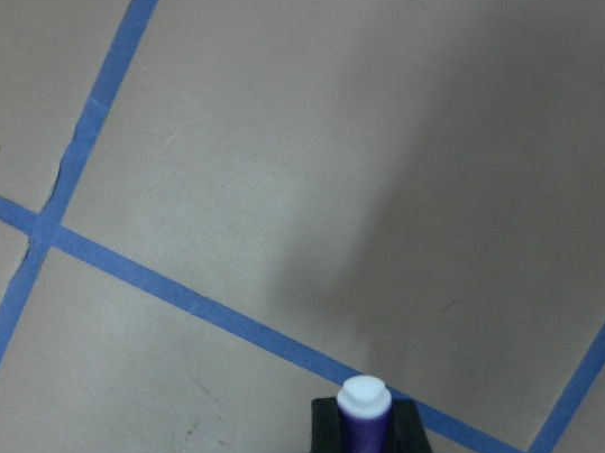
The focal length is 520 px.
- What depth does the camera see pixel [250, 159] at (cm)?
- Depth: 22.1 centimeters.
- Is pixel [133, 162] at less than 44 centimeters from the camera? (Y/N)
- Y
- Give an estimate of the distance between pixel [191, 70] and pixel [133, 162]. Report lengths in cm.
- It comes to 4.5 centimeters.
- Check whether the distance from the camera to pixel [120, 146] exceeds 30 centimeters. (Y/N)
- N
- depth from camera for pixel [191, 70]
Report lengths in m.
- Around 0.218 meters.
